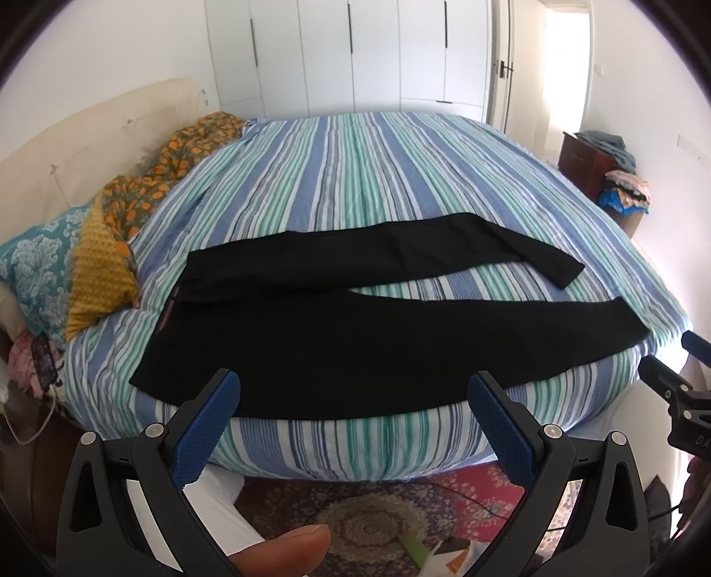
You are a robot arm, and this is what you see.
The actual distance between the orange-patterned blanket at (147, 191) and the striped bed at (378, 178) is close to 0.70 m.
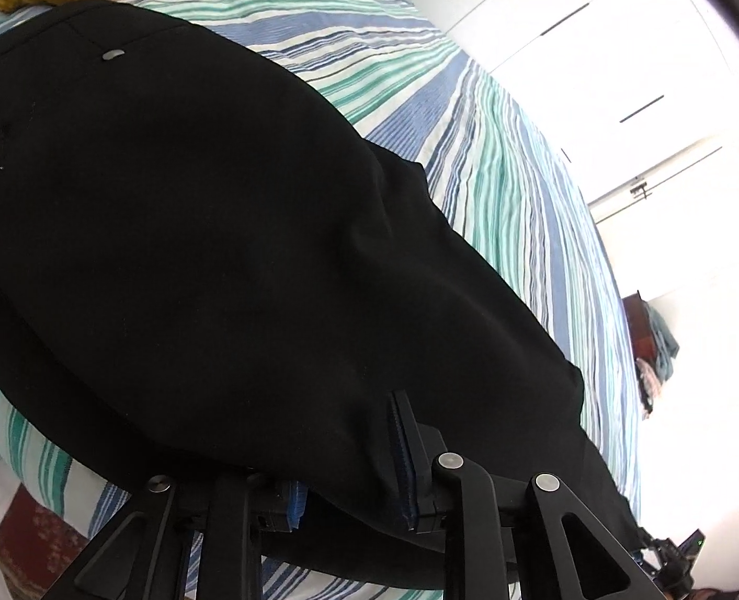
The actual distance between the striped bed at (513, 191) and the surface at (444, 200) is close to 0.24 m.
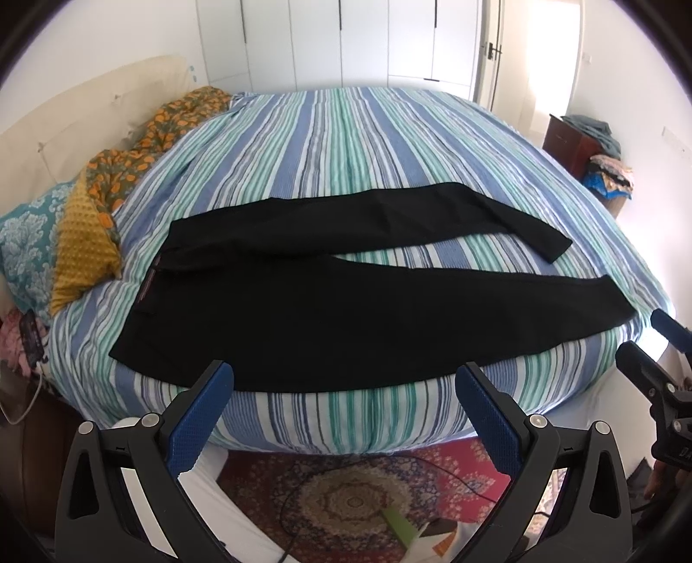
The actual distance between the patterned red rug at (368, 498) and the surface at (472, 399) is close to 0.65 m.
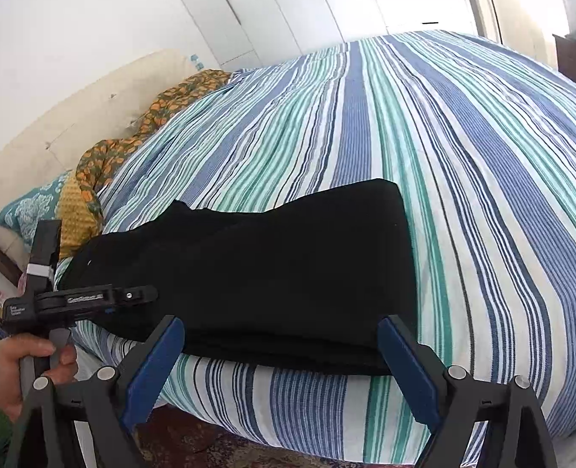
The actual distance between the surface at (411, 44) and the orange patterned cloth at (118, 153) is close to 1.25 m.
